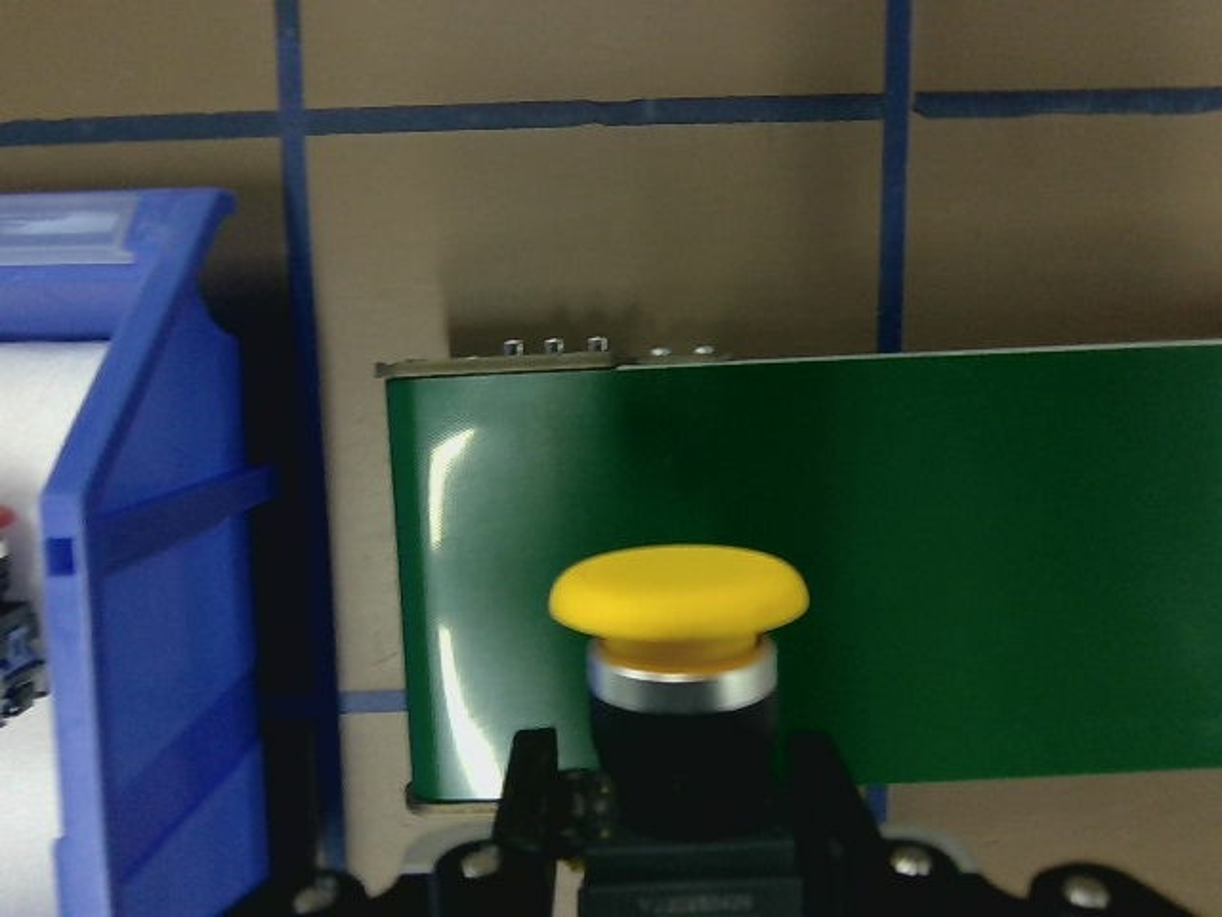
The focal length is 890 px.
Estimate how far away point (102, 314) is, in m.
0.32
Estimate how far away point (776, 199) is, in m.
0.35
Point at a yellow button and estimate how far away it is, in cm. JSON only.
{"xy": [669, 606], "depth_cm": 13.5}
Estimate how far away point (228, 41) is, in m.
0.35
